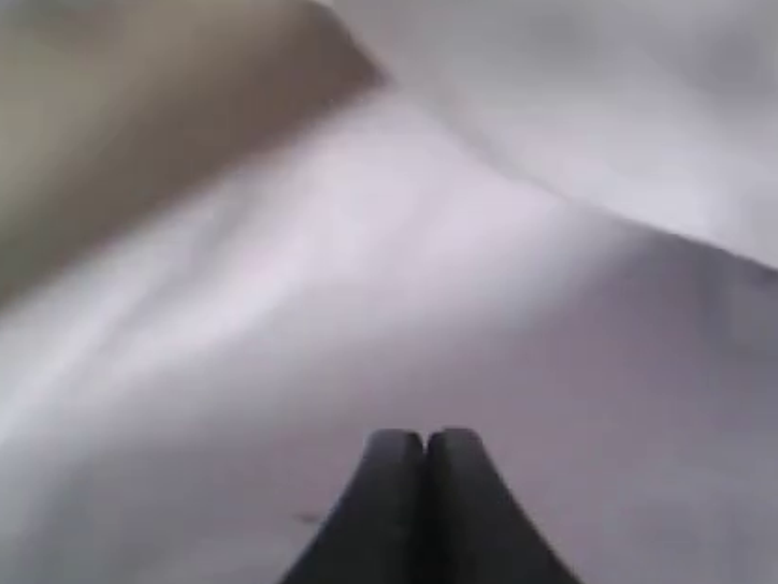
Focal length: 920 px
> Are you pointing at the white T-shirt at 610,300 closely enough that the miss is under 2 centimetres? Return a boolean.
false
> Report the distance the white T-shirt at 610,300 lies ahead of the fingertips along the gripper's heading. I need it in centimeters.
5.5
